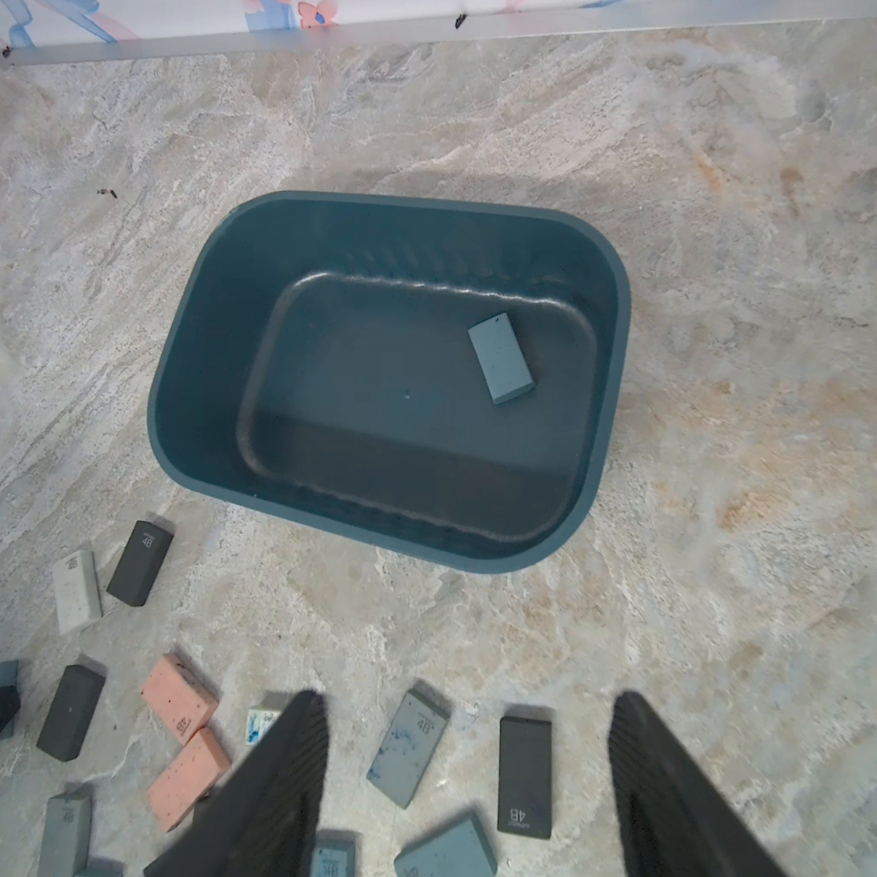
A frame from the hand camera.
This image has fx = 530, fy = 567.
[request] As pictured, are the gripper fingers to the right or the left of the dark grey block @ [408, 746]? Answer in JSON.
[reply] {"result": "right"}
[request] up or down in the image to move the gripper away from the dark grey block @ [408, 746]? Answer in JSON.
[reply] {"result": "up"}
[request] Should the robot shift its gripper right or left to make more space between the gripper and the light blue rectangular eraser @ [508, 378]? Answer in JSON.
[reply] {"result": "left"}
